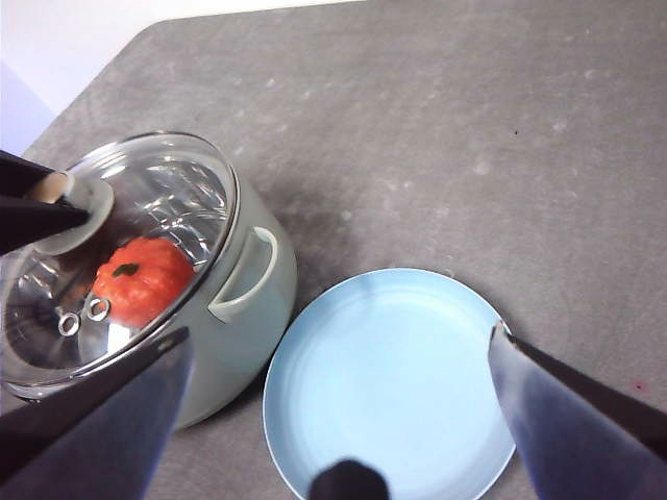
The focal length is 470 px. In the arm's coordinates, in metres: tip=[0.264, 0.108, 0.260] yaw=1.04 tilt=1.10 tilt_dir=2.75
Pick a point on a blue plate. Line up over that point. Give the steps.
Blue plate: pixel (386, 376)
Going straight down, the gripper lands: below the image
Gap right in the image ~ -0.027 m
Gap up in the image ~ 0.103 m
Image right, in the arm's axes = (cos(yaw), sin(yaw)) = (cos(1.04), sin(1.04)) = (0.506, 0.862)
Image up, in the arm's axes = (-sin(yaw), cos(yaw)) = (-0.862, 0.506)
Move = gap right * image right + gap up * image up = -0.027 * (0.506, 0.862) + 0.103 * (-0.862, 0.506) = (-0.102, 0.029) m
Goal = tip + move = (0.264, 0.108) + (-0.102, 0.029) = (0.162, 0.137) m
Distance to move = sqrt((-0.102)**2 + 0.029**2) = 0.106 m
Already lined up (within 0.02 m)? 0.106 >= 0.02, so no
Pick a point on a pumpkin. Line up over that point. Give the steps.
Pumpkin: pixel (141, 279)
Going straight down, the gripper lands: below the image
Gap right in the image ~ -0.203 m
Gap up in the image ~ 0.159 m
Image right, in the arm's axes = (cos(yaw), sin(yaw)) = (cos(1.04), sin(1.04)) = (0.506, 0.862)
Image up, in the arm's axes = (-sin(yaw), cos(yaw)) = (-0.862, 0.506)
Move = gap right * image right + gap up * image up = -0.203 * (0.506, 0.862) + 0.159 * (-0.862, 0.506) = (-0.240, -0.095) m
Goal = tip + move = (0.264, 0.108) + (-0.240, -0.095) = (0.024, 0.013) m
Distance to move = sqrt((-0.240)**2 + (-0.095)**2) = 0.258 m
Already lined up (within 0.02 m)? 0.258 >= 0.02, so no
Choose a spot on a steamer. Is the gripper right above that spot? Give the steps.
Steamer: pixel (235, 333)
Going straight down, the gripper lands: below the image
Gap right in the image ~ -0.124 m
Gap up in the image ~ 0.111 m
Image right, in the arm's axes = (cos(yaw), sin(yaw)) = (cos(1.04), sin(1.04)) = (0.506, 0.862)
Image up, in the arm's axes = (-sin(yaw), cos(yaw)) = (-0.862, 0.506)
Move = gap right * image right + gap up * image up = -0.124 * (0.506, 0.862) + 0.111 * (-0.862, 0.506) = (-0.158, -0.051) m
Goal = tip + move = (0.264, 0.108) + (-0.158, -0.051) = (0.106, 0.057) m
Distance to move = sqrt((-0.158)**2 + (-0.051)**2) = 0.166 m
Lined up (within 0.02 m)? 0.166 >= 0.02, so no
